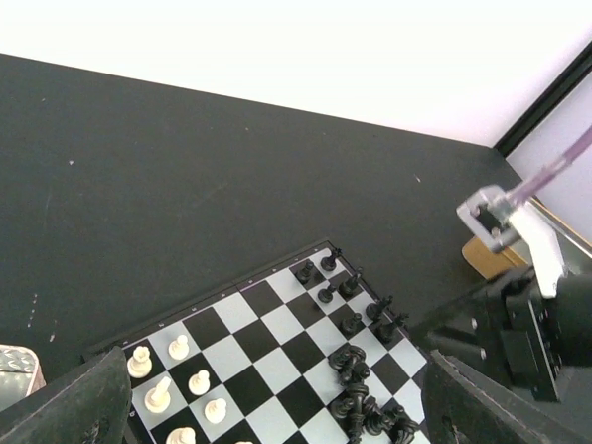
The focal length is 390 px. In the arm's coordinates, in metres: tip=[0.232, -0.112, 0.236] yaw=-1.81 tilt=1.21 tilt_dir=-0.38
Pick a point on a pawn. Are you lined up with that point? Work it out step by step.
Pawn: at (138, 365)
Where the gripper would land if it went straight down: below the picture
Gap right in the picture: about -0.035 m
Gap up in the picture: about 0.085 m
Picture right, in the arm's axes = (cos(yaw), sin(yaw)) = (cos(-1.81), sin(-1.81)) = (-0.237, -0.972)
Picture up, in the arm's axes = (-sin(yaw), cos(yaw)) = (0.972, -0.237)
Move = gap right * picture right + gap up * picture up = -0.035 * (-0.237, -0.972) + 0.085 * (0.972, -0.237) = (0.091, 0.014) m
Target = tip + move = (0.232, -0.112) + (0.091, 0.014) = (0.323, -0.098) m
Distance to move = sqrt(0.091^2 + 0.014^2) = 0.092 m
Lined up (within 0.02 m)? 0.092 >= 0.02, so no
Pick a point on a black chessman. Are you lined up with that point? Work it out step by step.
Black chessman: at (348, 287)
Where the gripper would land if it went straight down: below the picture
Gap right in the picture: about 0.152 m
Gap up in the picture: about 0.203 m
Picture right, in the arm's axes = (cos(yaw), sin(yaw)) = (cos(-1.81), sin(-1.81)) = (-0.237, -0.972)
Picture up, in the arm's axes = (-sin(yaw), cos(yaw)) = (0.972, -0.237)
Move = gap right * picture right + gap up * picture up = 0.152 * (-0.237, -0.972) + 0.203 * (0.972, -0.237) = (0.161, -0.196) m
Target = tip + move = (0.232, -0.112) + (0.161, -0.196) = (0.393, -0.308) m
Distance to move = sqrt(0.161^2 + (-0.196)^2) = 0.254 m
Lined up (within 0.02 m)? 0.254 >= 0.02, so no
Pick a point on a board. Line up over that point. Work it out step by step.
Board: at (261, 333)
Where the gripper would land if it went straight down: below the picture
Gap right in the picture: about 0.061 m
Gap up in the picture: about 0.134 m
Picture right, in the arm's axes = (cos(yaw), sin(yaw)) = (cos(-1.81), sin(-1.81)) = (-0.237, -0.972)
Picture up, in the arm's axes = (-sin(yaw), cos(yaw)) = (0.972, -0.237)
Move = gap right * picture right + gap up * picture up = 0.061 * (-0.237, -0.972) + 0.134 * (0.972, -0.237) = (0.116, -0.091) m
Target = tip + move = (0.232, -0.112) + (0.116, -0.091) = (0.348, -0.203) m
Distance to move = sqrt(0.116^2 + (-0.091)^2) = 0.147 m
Lined up to begin with (within 0.02 m)? 0.147 >= 0.02, so no
